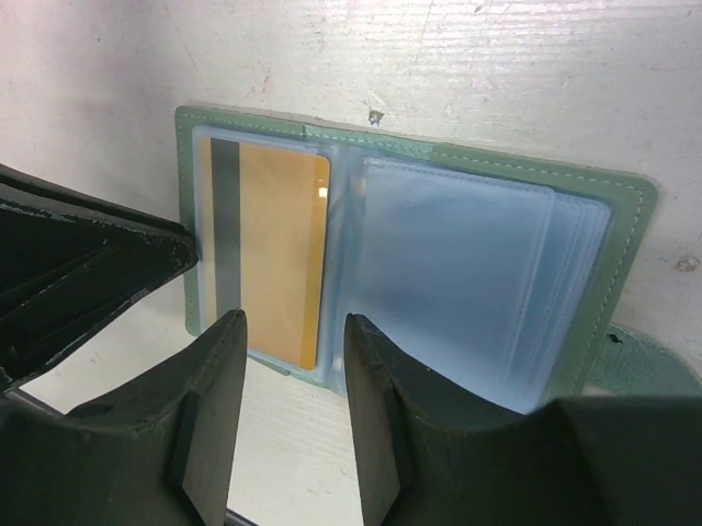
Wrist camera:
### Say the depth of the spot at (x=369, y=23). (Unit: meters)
0.143 meters

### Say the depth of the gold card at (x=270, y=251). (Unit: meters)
0.185 meters

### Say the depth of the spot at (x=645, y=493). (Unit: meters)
0.032 meters

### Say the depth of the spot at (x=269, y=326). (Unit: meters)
0.197 meters

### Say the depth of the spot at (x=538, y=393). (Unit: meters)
0.159 meters

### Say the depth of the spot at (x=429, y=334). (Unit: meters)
0.168 meters

